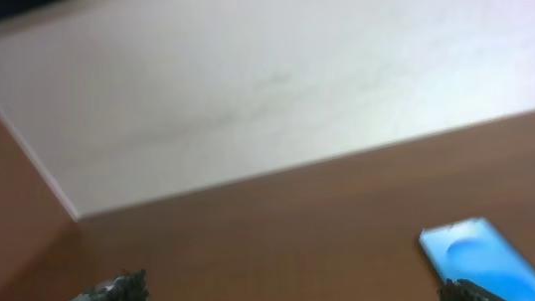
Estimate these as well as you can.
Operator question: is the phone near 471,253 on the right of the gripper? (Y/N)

Y

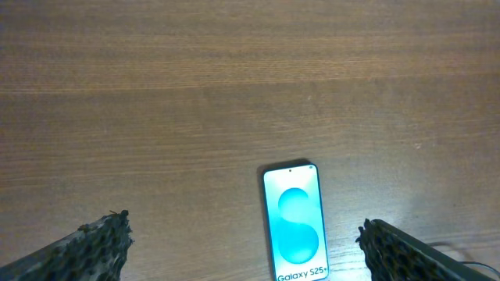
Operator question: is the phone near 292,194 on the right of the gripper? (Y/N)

Y

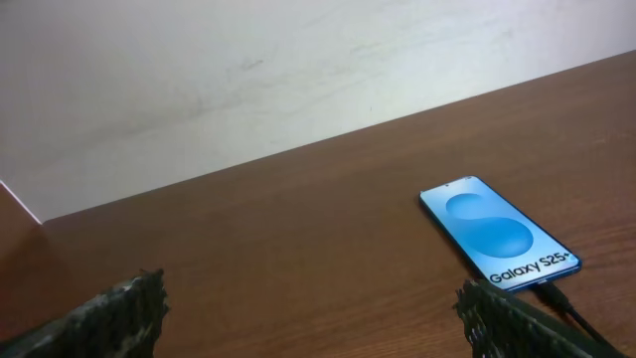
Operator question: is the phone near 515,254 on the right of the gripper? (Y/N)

Y

